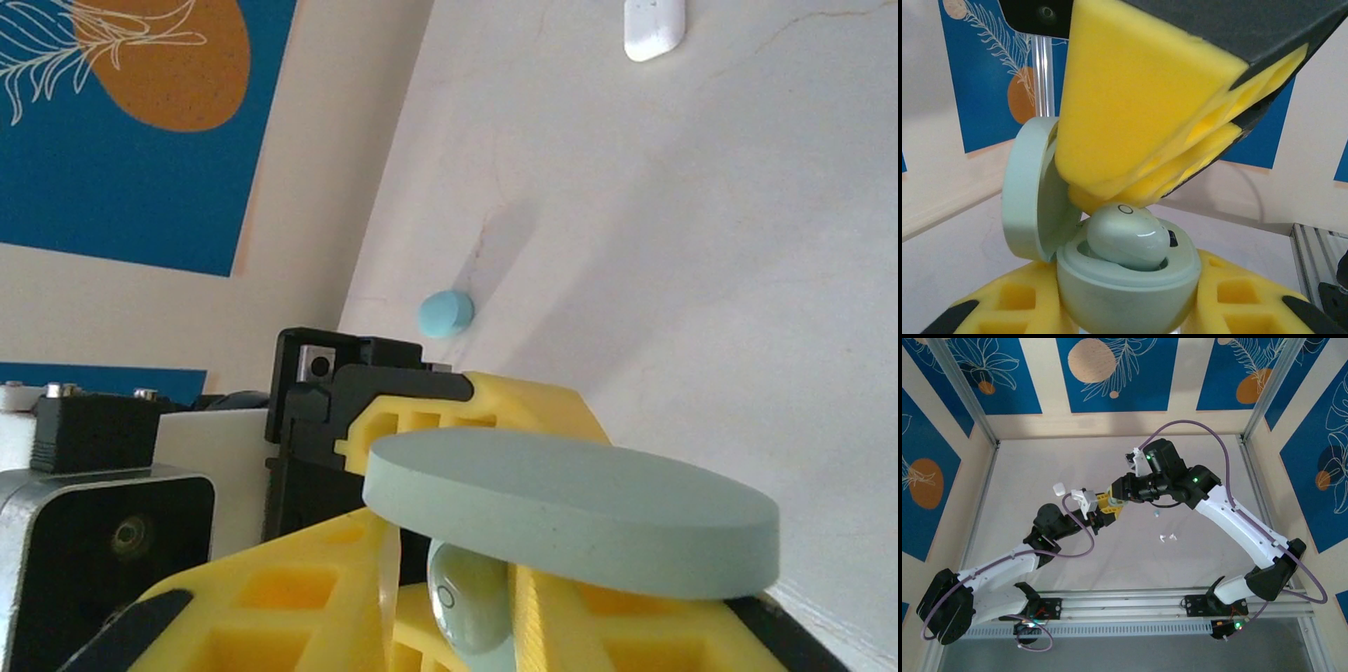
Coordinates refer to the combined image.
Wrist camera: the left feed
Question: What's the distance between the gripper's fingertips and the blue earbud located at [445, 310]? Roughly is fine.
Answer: 44cm

